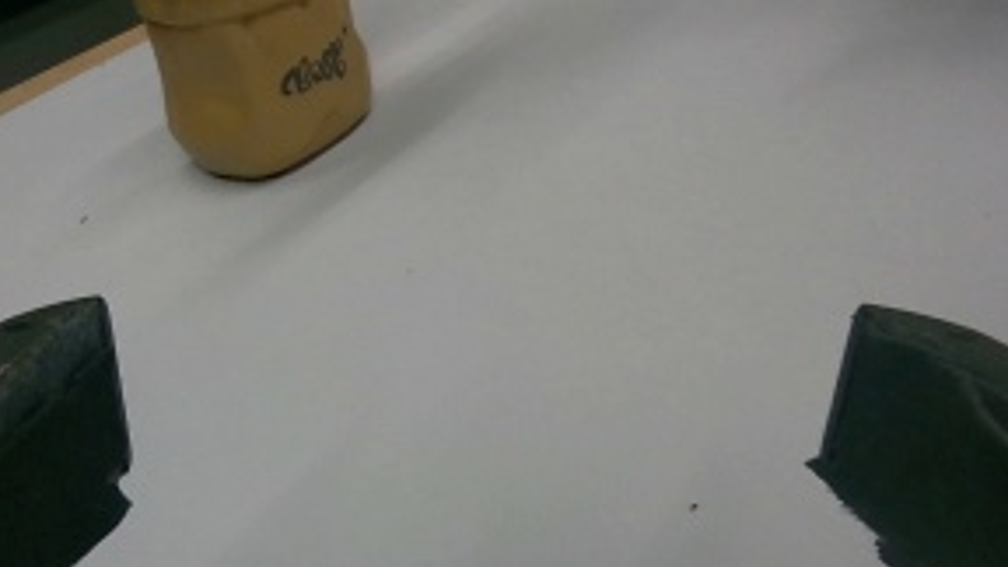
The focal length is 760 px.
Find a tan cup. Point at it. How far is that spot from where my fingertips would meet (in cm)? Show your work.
Where the fingertips would meet: pixel (487, 377), depth ≈ 11.2 cm
Tan cup: pixel (264, 57), depth ≈ 26.7 cm
Forward = object depth - fingertip depth = 26.7 - 11.2 = 15.5 cm
Right of the fingertips ≈ -6.5 cm
Down from the fingertips ≈ -11.0 cm
Total distance = sqrt(forward^2 + right^2 + down^2) = sqrt(15.5^2 + (-6.5)^2 + (-11.0)^2) = 20.1 cm
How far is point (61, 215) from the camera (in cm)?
30.6
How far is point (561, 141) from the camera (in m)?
0.280
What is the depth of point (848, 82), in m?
0.278
